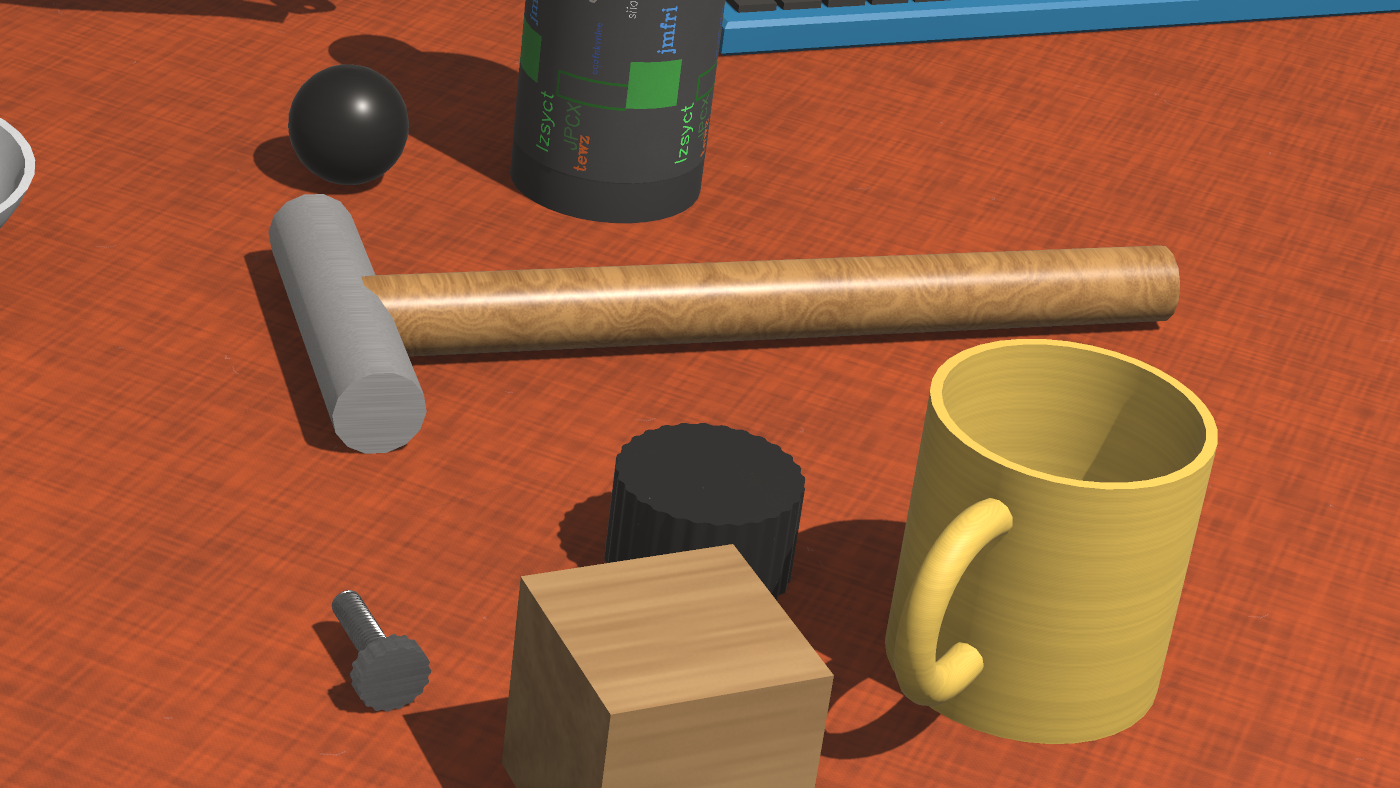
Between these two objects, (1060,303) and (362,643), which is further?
(1060,303)

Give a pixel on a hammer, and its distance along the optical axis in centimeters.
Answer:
(660,306), 86.0 centimeters

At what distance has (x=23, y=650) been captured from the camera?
707 millimetres

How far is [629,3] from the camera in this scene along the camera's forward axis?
2.974 ft

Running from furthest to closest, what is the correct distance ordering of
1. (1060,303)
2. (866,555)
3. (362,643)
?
(1060,303), (866,555), (362,643)

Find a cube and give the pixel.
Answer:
[662, 679]

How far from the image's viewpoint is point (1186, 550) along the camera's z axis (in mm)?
715

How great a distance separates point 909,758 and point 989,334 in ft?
0.756

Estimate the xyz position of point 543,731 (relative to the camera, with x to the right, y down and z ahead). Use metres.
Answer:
(-0.036, 0.079, 0.661)

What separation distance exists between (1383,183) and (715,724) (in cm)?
50.3

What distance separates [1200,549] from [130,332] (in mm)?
322

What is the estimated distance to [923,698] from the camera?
27.23 inches

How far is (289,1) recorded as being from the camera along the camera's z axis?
1.074 metres

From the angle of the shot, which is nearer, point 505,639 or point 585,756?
point 585,756

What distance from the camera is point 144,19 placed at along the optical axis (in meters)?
1.044

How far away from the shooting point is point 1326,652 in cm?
77.4

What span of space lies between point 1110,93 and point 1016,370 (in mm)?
367

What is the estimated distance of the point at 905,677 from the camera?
0.684 meters

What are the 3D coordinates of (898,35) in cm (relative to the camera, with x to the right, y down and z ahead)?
(7.7, -13.9, 110.2)
